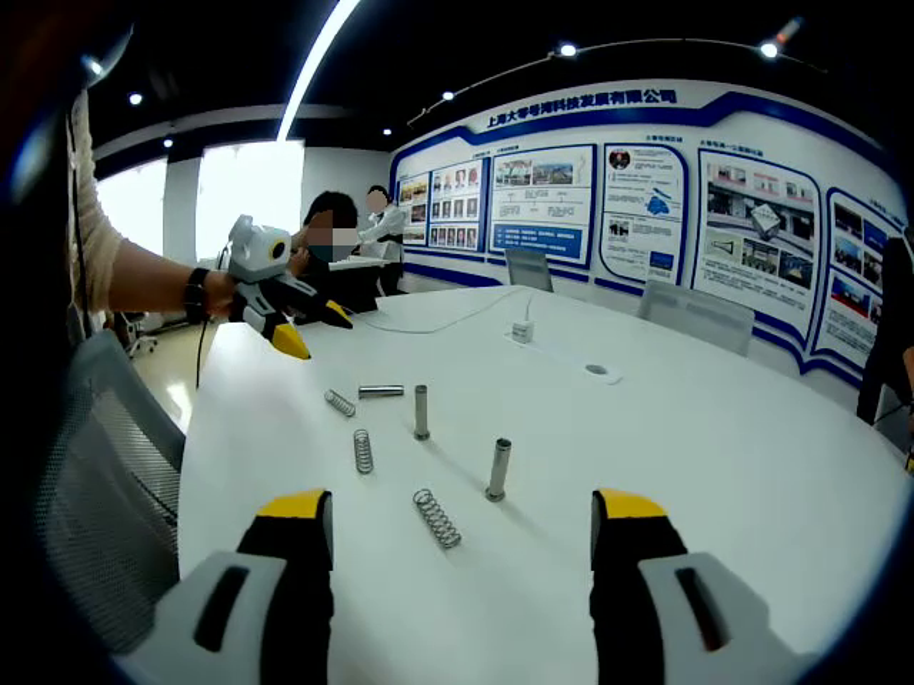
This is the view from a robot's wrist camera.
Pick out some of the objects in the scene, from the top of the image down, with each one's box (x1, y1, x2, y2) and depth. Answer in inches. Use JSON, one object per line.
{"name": "gray mesh chair", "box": [504, 248, 553, 293], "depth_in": 83.5}
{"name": "gray mesh chair", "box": [638, 280, 754, 357], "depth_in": 28.4}
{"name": "white power adapter", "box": [511, 320, 534, 344], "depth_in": 22.5}
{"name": "metal pin", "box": [414, 385, 430, 441], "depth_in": 11.6}
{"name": "metal pin", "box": [358, 385, 404, 400], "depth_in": 14.2}
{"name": "metal spring", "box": [324, 390, 356, 417], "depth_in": 13.4}
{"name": "metal spring", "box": [353, 430, 374, 474], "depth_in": 10.0}
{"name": "metal pin", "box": [484, 438, 511, 502], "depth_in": 8.7}
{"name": "metal spring", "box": [413, 488, 461, 549], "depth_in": 7.4}

